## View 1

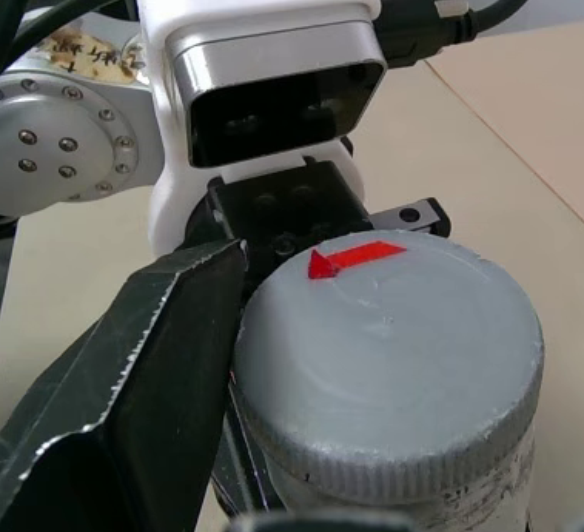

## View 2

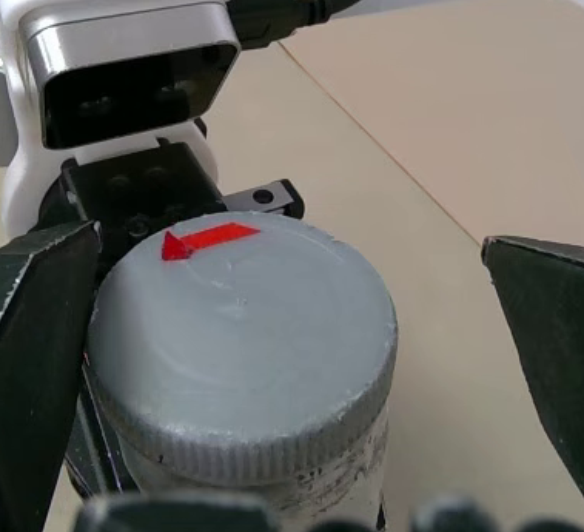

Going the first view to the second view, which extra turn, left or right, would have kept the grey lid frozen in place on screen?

Left.

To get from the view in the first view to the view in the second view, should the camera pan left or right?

Right.

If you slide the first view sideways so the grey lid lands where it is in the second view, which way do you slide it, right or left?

Left.

